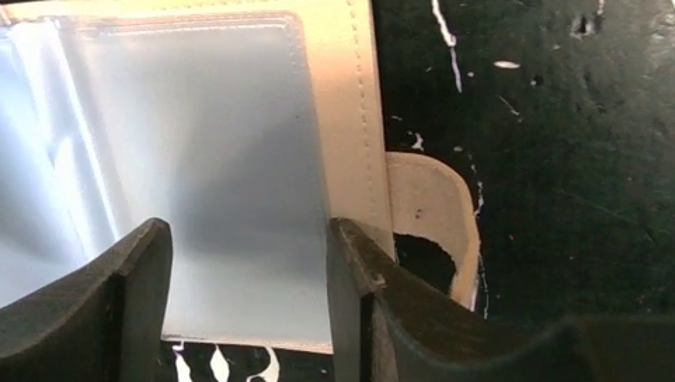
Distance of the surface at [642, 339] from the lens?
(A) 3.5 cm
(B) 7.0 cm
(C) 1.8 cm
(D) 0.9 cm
A

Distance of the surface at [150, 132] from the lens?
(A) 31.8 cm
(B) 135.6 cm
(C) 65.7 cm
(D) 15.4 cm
D

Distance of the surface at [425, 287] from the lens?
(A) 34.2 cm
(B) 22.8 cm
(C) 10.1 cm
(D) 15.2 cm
C

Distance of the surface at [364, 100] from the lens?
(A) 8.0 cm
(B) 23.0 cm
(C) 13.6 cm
C

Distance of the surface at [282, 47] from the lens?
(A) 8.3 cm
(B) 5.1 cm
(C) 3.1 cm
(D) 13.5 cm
D

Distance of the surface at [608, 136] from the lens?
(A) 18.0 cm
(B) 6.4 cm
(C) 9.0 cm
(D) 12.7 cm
D

